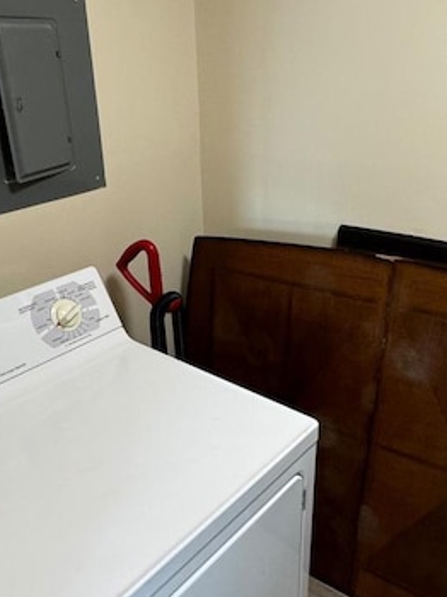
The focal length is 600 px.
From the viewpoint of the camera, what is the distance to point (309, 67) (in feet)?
5.51

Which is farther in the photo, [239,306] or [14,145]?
[239,306]

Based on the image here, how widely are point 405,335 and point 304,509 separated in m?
0.59

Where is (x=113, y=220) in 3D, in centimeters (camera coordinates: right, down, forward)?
(-32, -22, 177)

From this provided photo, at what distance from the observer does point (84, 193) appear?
1.65 meters

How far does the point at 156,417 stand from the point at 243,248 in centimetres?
77

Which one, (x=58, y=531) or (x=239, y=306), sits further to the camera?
(x=239, y=306)

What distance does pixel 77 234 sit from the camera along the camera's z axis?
1679 mm

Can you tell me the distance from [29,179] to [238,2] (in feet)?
2.63

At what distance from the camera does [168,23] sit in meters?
1.78

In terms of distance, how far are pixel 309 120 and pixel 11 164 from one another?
83 centimetres

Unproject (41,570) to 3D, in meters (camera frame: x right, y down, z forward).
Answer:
(-0.25, 0.38, 0.84)

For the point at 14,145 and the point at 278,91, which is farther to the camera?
the point at 278,91

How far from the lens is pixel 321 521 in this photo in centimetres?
178

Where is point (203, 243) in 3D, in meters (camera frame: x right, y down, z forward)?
(-0.06, -0.17, 1.89)

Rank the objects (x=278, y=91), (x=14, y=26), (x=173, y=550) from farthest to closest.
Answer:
(x=278, y=91)
(x=14, y=26)
(x=173, y=550)

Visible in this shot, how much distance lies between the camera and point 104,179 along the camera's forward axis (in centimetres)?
170

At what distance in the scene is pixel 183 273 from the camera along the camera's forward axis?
2.06 m

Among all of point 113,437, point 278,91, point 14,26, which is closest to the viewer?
point 113,437

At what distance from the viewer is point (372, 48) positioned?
156 cm

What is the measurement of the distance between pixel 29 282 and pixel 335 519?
1107 mm

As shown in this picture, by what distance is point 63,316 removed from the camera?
1.40 m

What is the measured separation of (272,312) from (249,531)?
84 centimetres
